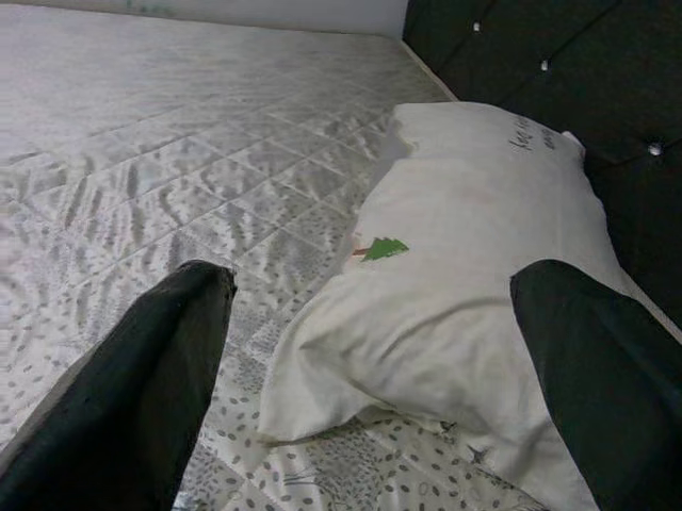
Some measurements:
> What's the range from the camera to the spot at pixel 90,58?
The spot at pixel 90,58 sits about 0.908 m away.
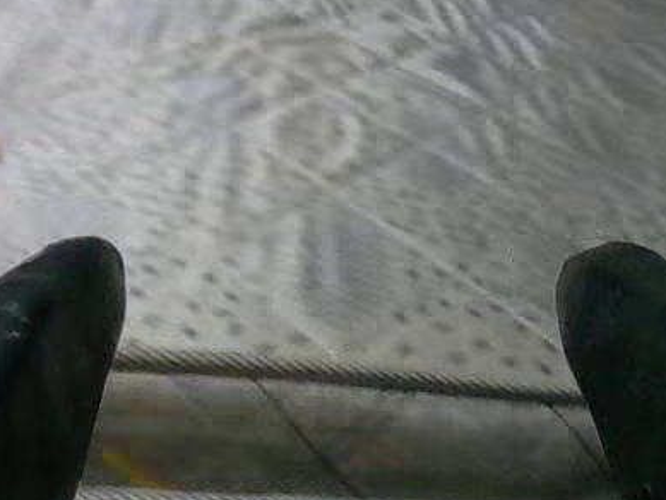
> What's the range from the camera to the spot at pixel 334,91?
The spot at pixel 334,91 sits about 0.527 m away.
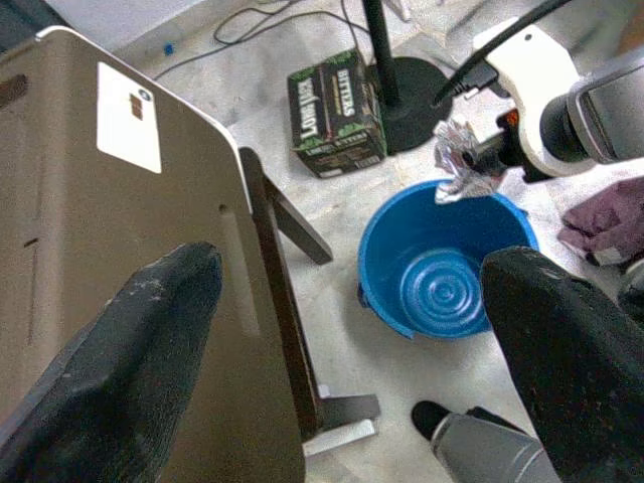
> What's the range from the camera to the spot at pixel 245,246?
The spot at pixel 245,246 sits about 0.368 m away.
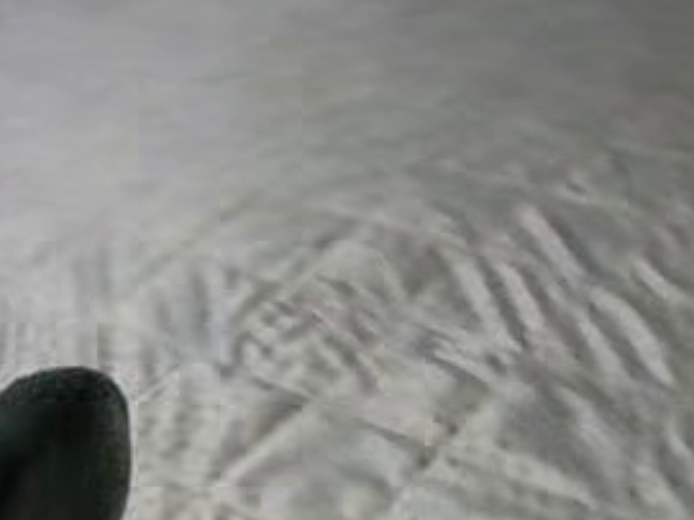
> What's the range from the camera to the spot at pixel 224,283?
The spot at pixel 224,283 sits about 0.723 m away.
